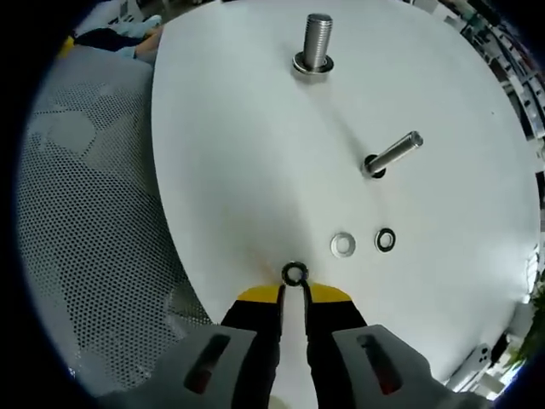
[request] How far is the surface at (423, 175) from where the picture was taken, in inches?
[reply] Close to 5 in.
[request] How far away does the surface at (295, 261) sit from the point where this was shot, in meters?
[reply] 0.13 m.
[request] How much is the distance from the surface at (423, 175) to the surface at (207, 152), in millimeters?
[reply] Close to 195 mm.
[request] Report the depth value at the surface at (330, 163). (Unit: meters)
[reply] Roughly 0.13 m.
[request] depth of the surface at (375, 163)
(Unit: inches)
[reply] Looks like 4 in.
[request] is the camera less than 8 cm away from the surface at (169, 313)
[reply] no
